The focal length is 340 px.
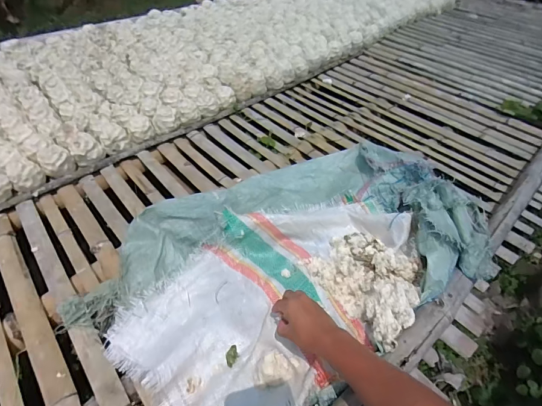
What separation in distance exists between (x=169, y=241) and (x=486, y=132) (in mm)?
1127

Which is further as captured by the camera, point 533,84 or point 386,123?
point 533,84

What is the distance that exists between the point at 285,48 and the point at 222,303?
1304 mm

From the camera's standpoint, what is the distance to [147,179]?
1.035 metres

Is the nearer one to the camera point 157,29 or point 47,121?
point 47,121

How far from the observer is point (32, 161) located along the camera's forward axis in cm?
99.9

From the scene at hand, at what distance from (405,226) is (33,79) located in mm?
1442

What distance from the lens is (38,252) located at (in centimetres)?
81.7

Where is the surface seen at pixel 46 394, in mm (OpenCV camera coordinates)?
(-392, 335, 600)

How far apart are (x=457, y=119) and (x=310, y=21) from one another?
1.023 m

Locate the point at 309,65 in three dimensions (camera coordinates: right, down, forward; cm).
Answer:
(17.5, -62.2, 151.1)

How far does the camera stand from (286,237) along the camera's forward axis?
79.6 centimetres

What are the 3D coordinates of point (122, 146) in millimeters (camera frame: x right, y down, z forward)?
(-474, -180, 1091)

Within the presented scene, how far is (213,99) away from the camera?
1273mm

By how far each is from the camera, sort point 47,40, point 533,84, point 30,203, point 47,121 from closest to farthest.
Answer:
point 30,203
point 47,121
point 533,84
point 47,40

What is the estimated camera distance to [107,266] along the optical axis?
0.816m

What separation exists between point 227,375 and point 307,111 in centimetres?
101.9

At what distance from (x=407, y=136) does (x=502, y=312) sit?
1.003 meters

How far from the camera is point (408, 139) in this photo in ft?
3.804

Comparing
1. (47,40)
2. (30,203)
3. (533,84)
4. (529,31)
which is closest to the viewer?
(30,203)

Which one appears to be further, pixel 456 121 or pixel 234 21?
pixel 234 21

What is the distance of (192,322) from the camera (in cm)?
65.2

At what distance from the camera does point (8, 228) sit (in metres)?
0.897
